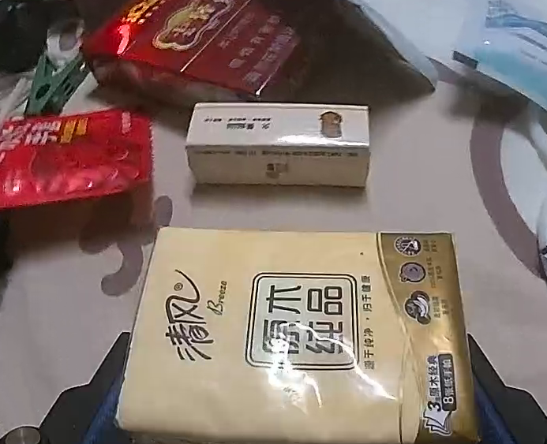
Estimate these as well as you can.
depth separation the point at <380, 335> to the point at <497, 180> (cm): 5.5
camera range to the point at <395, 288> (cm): 10.3
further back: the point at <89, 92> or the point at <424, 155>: point at <89, 92>
